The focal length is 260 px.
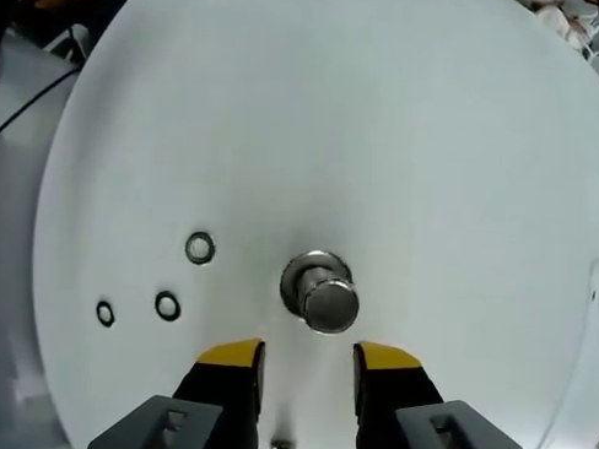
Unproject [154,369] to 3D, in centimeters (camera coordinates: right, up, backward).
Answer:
(-9.6, -9.5, -13.2)

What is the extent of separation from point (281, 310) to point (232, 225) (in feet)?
0.181

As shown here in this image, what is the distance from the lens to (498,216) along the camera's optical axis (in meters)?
0.146

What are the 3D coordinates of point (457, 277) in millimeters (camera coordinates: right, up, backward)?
(100, -33, -141)

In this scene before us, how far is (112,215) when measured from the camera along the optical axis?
5.64 inches

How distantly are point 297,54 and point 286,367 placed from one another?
0.205 meters

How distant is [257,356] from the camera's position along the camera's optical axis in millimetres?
91

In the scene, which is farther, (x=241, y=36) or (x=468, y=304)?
(x=241, y=36)

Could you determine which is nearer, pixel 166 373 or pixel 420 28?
pixel 166 373

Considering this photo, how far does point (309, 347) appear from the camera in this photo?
13.6 cm

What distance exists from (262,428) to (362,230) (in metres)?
0.142

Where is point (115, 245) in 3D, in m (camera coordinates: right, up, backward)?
(-0.121, -0.013, -0.141)

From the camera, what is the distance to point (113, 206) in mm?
144

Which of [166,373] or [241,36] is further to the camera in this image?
[241,36]

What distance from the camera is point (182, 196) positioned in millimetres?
145

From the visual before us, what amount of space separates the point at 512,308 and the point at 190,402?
8.18 inches

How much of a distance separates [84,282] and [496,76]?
0.388 meters

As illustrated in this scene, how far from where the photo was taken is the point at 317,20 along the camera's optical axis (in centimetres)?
16.3

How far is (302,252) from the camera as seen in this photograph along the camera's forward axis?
0.142m

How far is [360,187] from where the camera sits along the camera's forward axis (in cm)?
14.7

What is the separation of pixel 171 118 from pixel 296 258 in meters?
0.125
